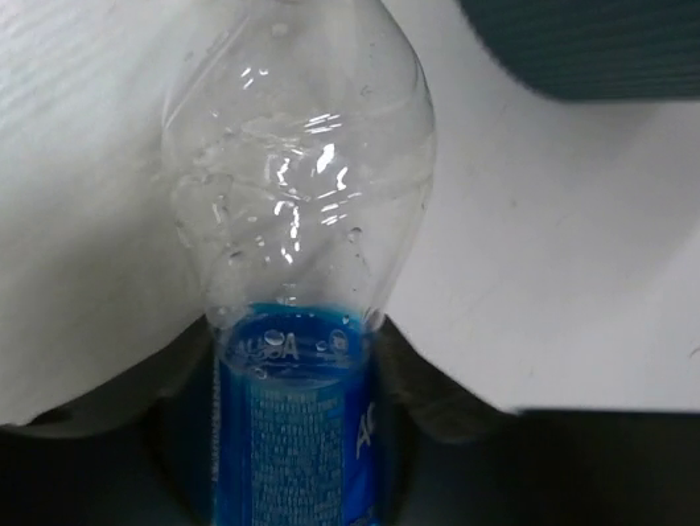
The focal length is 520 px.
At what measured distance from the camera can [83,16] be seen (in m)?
0.125

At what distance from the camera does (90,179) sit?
0.434 ft

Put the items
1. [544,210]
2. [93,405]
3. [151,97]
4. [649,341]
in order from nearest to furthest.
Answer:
[93,405], [151,97], [544,210], [649,341]

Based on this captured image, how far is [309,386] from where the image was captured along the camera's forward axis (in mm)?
104

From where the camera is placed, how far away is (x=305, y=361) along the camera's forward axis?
0.110 m

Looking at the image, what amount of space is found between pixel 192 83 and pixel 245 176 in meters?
0.029

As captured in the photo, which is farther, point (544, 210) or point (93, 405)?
point (544, 210)

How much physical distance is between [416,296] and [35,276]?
128 mm

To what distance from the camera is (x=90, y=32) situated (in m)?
0.127

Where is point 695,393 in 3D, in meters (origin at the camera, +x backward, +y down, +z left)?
(-0.330, 0.080, -0.213)

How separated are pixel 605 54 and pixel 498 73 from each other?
4.1cm

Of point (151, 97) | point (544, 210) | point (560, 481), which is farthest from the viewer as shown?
point (544, 210)

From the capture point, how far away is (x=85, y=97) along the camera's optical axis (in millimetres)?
129

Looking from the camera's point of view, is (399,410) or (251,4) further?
(251,4)

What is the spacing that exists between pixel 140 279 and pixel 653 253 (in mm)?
257

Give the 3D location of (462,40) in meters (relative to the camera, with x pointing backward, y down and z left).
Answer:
(-0.191, -0.081, -0.041)

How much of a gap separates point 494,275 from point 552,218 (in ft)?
0.133

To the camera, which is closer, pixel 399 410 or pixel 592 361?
pixel 399 410

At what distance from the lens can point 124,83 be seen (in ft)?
0.437

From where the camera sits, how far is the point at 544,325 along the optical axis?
243mm

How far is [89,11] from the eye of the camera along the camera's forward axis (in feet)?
0.414

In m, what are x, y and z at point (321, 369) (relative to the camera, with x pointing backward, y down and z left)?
(-0.109, 0.022, 0.006)
